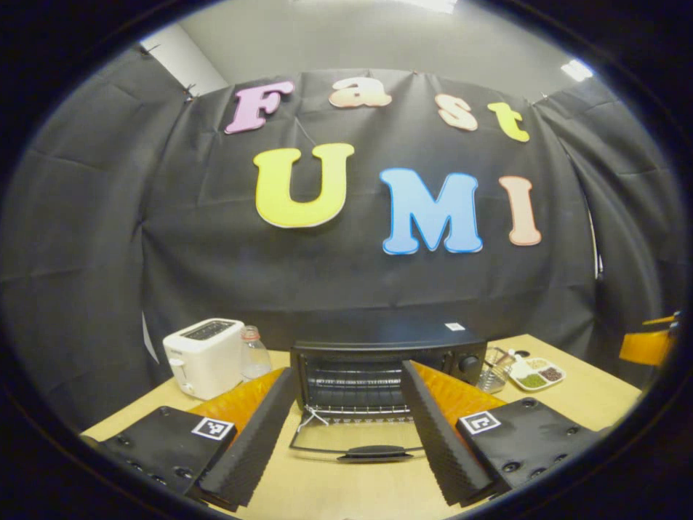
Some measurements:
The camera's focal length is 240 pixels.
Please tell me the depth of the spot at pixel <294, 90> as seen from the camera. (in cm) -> The depth is 78.3 cm.
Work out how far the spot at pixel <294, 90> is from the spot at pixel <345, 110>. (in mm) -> Somewhere around 314 mm.
